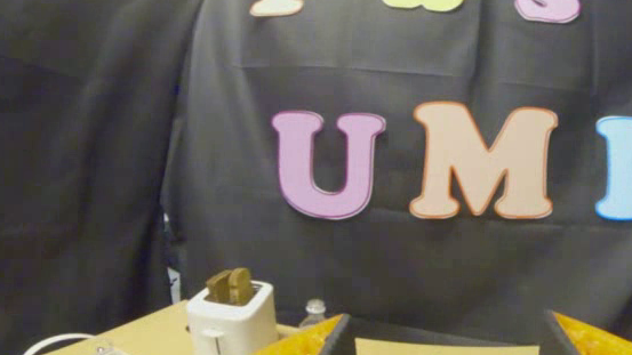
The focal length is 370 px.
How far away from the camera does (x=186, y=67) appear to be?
3.708 feet

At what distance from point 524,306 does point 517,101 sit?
61.4 centimetres

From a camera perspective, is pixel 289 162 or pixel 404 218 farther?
pixel 289 162

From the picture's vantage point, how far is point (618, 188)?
707 mm

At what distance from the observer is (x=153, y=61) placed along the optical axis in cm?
102.4

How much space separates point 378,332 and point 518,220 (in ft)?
1.66

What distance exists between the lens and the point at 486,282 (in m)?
0.82

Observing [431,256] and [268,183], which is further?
[268,183]

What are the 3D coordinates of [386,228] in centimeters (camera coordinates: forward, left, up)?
(92.3, -17.4, -14.8)

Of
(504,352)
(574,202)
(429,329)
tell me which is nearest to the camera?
(504,352)

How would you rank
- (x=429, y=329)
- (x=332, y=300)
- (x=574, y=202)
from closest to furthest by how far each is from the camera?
(x=574, y=202)
(x=429, y=329)
(x=332, y=300)

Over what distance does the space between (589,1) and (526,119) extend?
514 mm

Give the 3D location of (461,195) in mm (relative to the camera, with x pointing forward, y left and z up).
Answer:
(861, -351, -52)

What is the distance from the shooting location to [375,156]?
0.94 metres

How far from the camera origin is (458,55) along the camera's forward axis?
2.936 ft

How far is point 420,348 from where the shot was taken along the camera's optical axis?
735 millimetres

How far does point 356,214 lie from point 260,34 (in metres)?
0.69

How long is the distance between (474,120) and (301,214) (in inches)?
21.02

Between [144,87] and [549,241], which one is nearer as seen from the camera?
[549,241]

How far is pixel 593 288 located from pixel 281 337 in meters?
0.78

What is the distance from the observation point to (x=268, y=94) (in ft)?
3.48

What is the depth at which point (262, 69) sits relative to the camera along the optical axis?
107.8 cm

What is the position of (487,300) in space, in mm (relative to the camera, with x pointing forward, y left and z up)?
(823, -409, -365)
